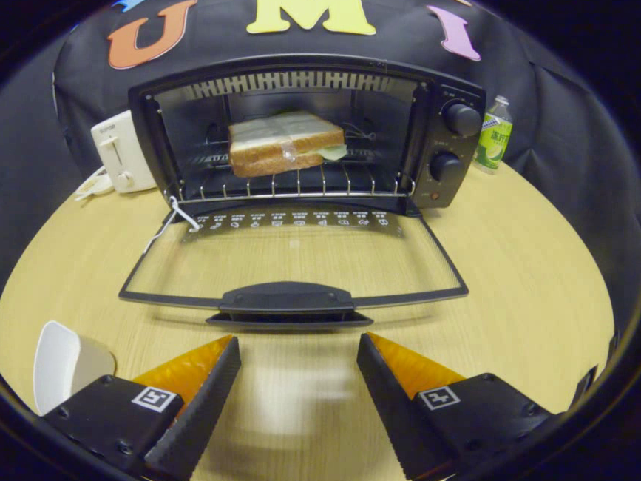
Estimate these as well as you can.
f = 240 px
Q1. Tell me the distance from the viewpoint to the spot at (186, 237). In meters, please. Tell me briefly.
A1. Depth: 0.236 m.

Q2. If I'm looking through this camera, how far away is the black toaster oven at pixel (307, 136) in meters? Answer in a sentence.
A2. The black toaster oven at pixel (307, 136) sits about 0.202 m away.

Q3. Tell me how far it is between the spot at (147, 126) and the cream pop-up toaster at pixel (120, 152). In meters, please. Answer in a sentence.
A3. I'd say 0.153 m.

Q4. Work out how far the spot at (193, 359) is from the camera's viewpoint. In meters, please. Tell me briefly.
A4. Approximately 0.100 m.

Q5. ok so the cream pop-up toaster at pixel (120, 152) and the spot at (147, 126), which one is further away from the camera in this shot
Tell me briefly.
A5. Probably the cream pop-up toaster at pixel (120, 152).

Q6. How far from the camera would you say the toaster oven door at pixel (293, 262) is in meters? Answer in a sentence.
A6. That's 0.217 m.

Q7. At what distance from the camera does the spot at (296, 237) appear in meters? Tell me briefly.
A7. Maybe 0.244 m.

